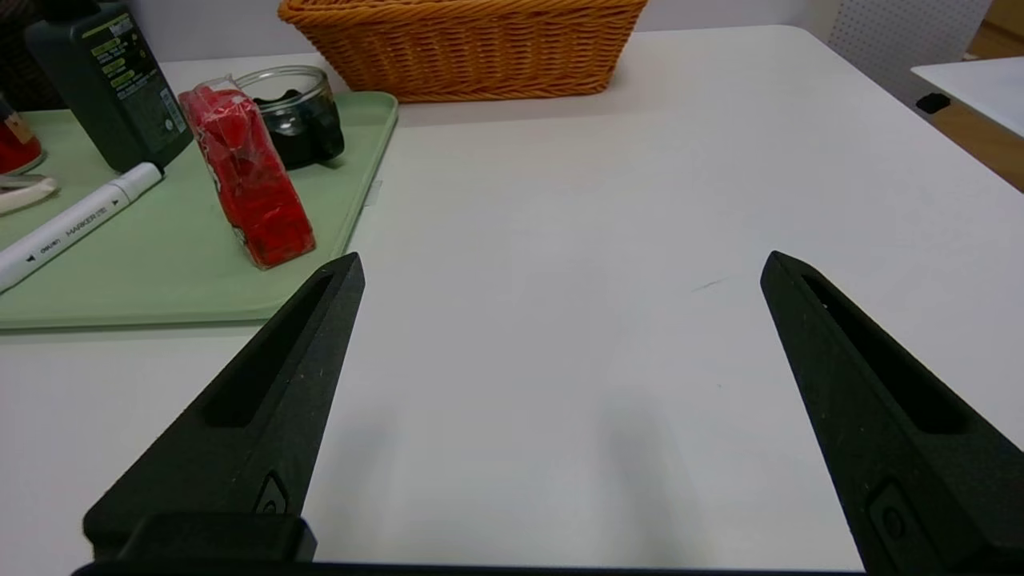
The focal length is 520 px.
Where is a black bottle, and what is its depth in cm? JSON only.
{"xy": [86, 42], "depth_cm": 32.6}
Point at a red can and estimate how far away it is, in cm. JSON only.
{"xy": [22, 154], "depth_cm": 38.9}
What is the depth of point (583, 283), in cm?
25.7
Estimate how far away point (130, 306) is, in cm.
26.5
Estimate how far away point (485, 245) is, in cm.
28.7
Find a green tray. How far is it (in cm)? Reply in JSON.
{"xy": [158, 270], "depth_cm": 28.7}
